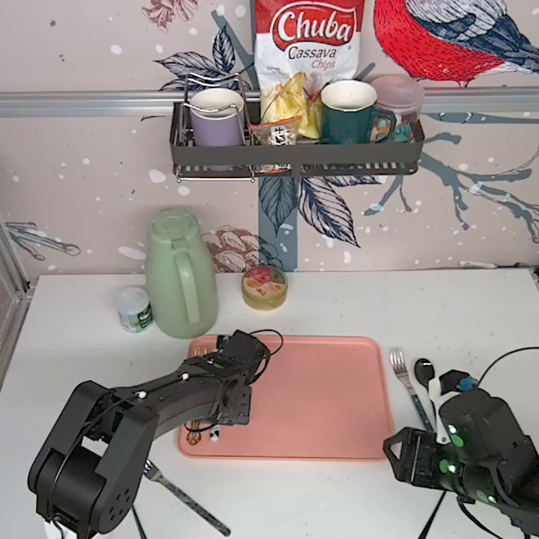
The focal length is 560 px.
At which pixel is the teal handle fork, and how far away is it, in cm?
(396, 356), 108.0 cm
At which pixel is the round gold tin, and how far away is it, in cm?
(263, 287), 117.2 cm
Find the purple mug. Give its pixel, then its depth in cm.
(215, 114), 80.2 cm
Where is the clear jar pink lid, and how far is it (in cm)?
(401, 94), 86.3 cm
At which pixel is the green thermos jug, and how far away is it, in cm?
(181, 272), 95.8 cm
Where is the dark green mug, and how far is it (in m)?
(350, 115), 0.827 m
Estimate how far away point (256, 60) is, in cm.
82.9
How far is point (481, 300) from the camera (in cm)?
121.0
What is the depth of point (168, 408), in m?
0.617
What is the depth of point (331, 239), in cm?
124.0
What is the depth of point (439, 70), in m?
0.953
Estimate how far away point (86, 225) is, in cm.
117.7
